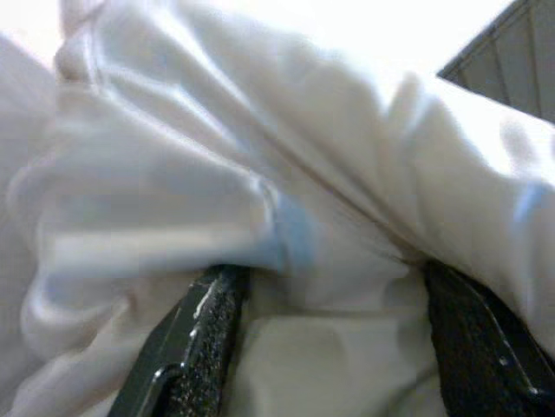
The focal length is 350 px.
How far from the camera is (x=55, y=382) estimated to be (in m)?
0.095

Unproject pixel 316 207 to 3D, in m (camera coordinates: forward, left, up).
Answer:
(0.096, -0.010, 0.000)

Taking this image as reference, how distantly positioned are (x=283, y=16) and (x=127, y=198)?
0.071m

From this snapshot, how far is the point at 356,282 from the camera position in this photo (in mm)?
96

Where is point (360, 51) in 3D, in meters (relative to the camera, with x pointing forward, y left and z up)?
(0.096, -0.022, 0.043)

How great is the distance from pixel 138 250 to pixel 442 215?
0.079 meters

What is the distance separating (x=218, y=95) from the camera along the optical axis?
10.5 cm

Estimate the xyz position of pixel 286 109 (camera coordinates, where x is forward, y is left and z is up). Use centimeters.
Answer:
(10.0, -0.2, 2.8)

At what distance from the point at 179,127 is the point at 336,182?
0.049 meters

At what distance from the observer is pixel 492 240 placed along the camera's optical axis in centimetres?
7.6

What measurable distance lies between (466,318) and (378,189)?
0.117 ft

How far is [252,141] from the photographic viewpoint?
0.102 meters

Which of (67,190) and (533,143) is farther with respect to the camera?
(67,190)

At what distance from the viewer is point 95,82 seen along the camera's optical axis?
11.1 cm

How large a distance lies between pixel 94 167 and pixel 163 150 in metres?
0.022

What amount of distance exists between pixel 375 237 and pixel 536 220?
3.7 cm

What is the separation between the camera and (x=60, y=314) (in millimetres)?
105

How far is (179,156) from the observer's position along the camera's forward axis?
0.096 meters

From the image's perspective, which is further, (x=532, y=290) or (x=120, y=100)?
(x=120, y=100)

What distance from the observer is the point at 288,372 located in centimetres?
9.1
